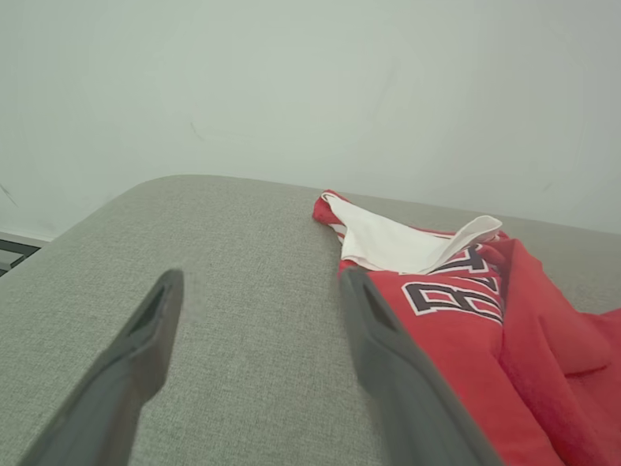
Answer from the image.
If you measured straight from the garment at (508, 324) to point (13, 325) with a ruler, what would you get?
Around 32.0 centimetres, point to point.
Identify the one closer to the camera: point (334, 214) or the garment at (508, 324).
Pretty sure it's the garment at (508, 324).
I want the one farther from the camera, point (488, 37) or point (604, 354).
Point (488, 37), by depth.
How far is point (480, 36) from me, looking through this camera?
Point (480, 36) sits about 57.4 centimetres away.
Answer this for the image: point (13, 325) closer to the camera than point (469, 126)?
Yes.
